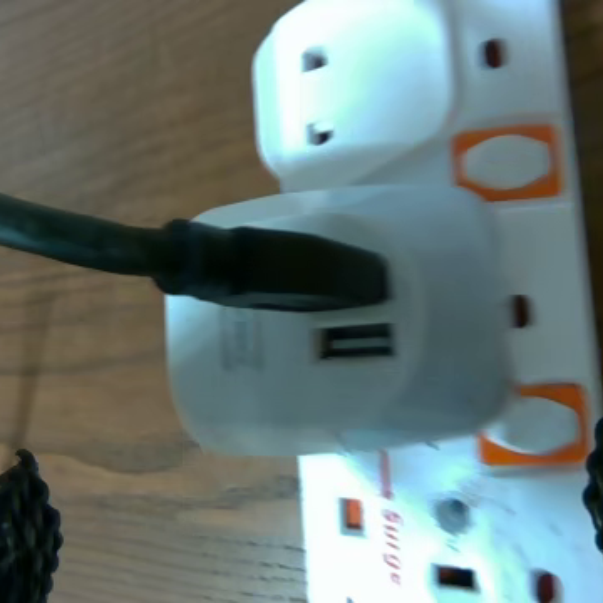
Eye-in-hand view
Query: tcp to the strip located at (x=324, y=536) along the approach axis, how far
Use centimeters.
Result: 2.1 cm
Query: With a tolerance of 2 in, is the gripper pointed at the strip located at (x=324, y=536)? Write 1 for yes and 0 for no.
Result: 1
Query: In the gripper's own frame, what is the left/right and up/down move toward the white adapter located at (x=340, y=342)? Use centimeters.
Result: right: 0.7 cm and up: 2.7 cm
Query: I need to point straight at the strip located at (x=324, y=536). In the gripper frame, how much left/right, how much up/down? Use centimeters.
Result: right: 0.5 cm and down: 3.3 cm
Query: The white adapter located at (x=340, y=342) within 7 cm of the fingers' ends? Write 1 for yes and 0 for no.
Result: 1
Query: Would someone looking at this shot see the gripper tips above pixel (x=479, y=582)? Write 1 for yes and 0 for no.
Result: 1
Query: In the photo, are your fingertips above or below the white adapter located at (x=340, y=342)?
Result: below
